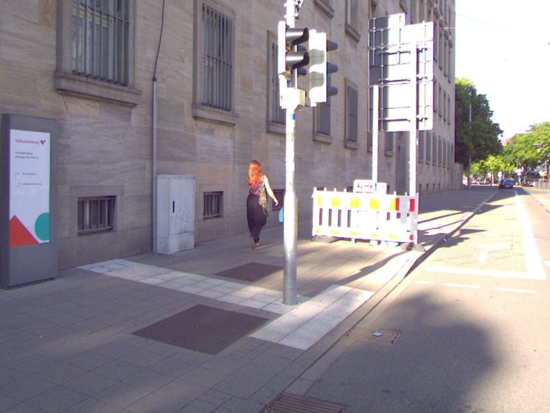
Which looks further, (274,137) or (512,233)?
(512,233)

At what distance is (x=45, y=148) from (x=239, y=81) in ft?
19.7

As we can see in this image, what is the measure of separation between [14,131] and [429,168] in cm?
3494

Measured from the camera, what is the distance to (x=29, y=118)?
5.95m

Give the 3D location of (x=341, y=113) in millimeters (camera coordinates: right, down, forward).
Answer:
(2348, -3187, 18538)

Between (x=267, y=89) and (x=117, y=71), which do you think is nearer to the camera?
(x=117, y=71)

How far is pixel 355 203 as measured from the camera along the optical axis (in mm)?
11053

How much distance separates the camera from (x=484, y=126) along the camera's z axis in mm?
70516

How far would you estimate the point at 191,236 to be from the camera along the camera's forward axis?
9.31m

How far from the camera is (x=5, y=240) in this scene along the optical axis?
5.88m

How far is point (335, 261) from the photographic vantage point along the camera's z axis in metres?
8.97

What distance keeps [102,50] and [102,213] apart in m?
2.41

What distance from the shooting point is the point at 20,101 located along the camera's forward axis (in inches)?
247

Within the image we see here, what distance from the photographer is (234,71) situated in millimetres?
11162

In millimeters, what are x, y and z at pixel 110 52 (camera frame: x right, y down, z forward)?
(-2643, -2365, 8103)

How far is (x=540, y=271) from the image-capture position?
29.0 feet

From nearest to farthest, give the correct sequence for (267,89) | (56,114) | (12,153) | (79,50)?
(12,153) < (56,114) < (79,50) < (267,89)

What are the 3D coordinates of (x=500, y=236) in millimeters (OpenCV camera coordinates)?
(5724, 719, 13778)

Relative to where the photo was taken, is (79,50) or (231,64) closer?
(79,50)

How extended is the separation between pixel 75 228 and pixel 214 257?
2324 millimetres

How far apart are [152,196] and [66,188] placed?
1920 mm

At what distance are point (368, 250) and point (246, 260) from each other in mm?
2638

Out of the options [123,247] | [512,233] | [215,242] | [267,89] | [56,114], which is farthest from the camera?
[512,233]
